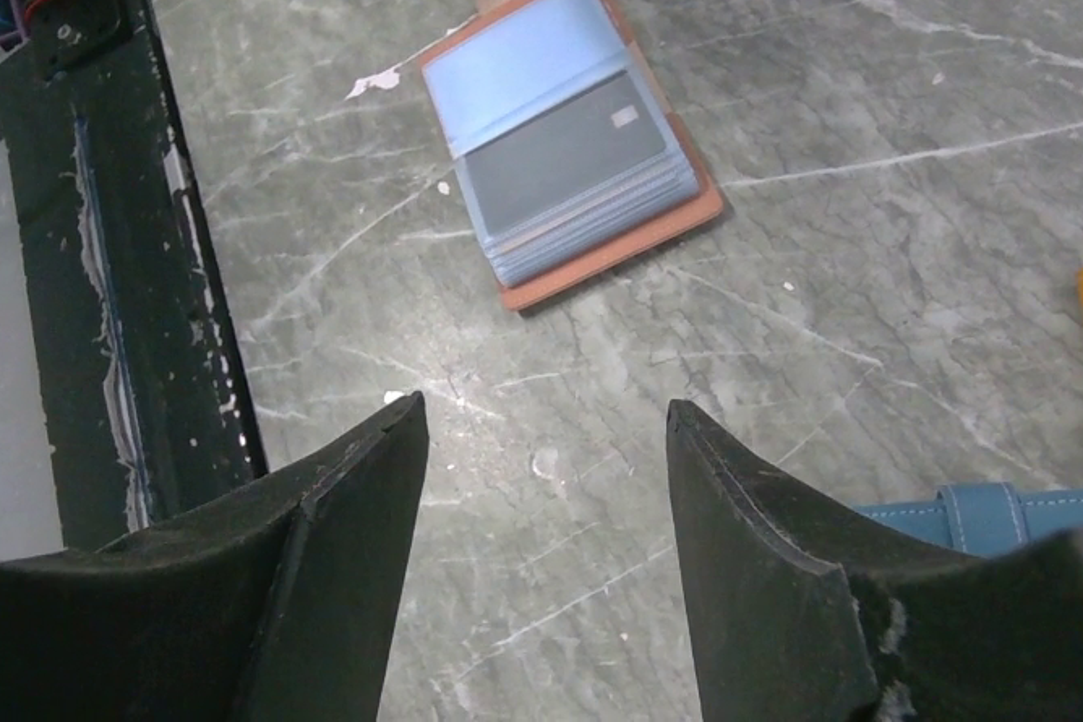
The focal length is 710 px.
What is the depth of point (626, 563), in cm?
27.8
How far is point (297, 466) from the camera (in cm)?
10.5
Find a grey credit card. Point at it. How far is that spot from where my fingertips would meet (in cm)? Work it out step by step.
Where the fingertips would meet: at (541, 418), depth ≈ 14.9 cm
Grey credit card: at (597, 137), depth ≈ 30.9 cm
Forward = object depth − fingertip depth = 30.9 − 14.9 = 16.0 cm
Right of the fingertips ≈ 1.8 cm
Down from the fingertips ≈ -10.3 cm
Total distance = √(forward² + right² + down²) = √(16.0² + 1.8² + (-10.3)²) = 19.1 cm
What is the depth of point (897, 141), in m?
0.289
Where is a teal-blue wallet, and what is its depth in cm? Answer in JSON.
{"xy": [983, 518], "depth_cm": 22.3}
